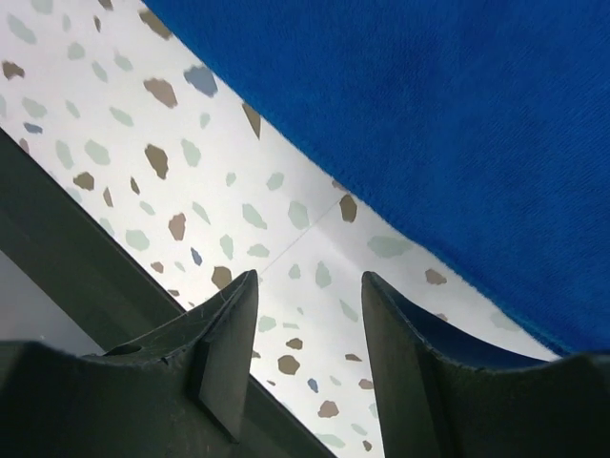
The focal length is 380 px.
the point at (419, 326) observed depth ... 9 centimeters
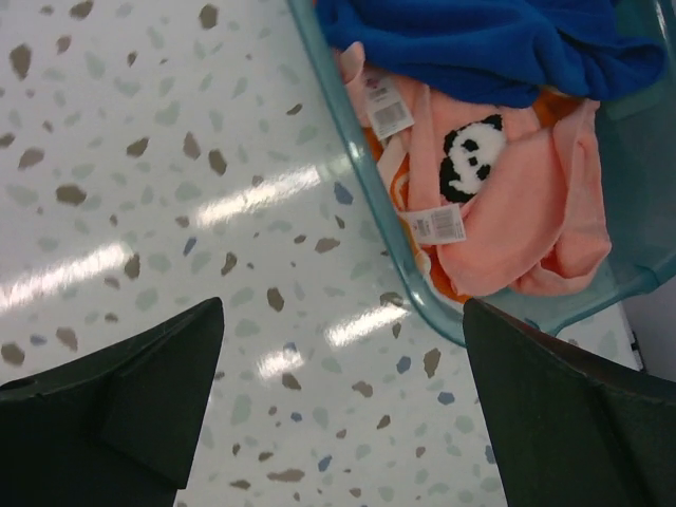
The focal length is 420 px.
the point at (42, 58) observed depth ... 31 centimeters
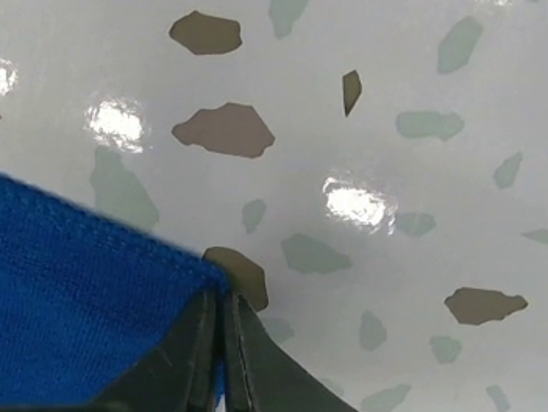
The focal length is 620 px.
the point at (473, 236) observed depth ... 15 centimeters
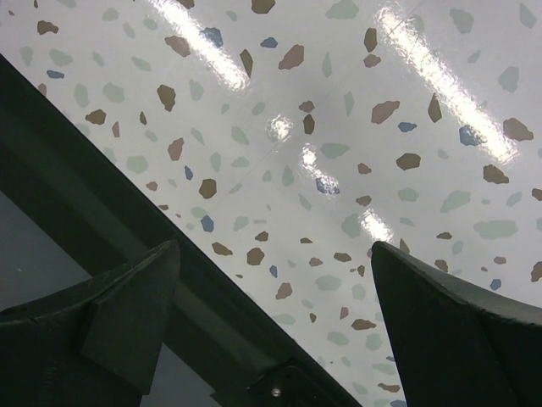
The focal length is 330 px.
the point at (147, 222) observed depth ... 30 centimeters
